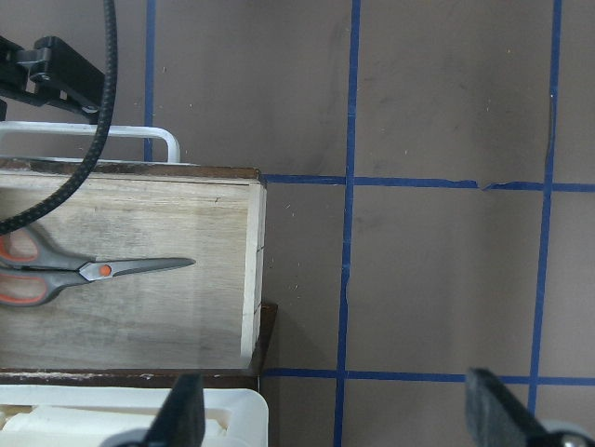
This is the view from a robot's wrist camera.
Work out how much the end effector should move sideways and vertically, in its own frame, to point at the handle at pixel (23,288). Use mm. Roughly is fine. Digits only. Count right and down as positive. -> -270, 26
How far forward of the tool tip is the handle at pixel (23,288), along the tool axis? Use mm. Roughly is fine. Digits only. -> 235
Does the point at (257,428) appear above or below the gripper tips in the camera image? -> below
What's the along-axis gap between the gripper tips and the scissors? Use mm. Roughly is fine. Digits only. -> 233
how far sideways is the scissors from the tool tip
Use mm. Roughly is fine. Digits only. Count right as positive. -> -252
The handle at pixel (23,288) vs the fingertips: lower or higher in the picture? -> higher
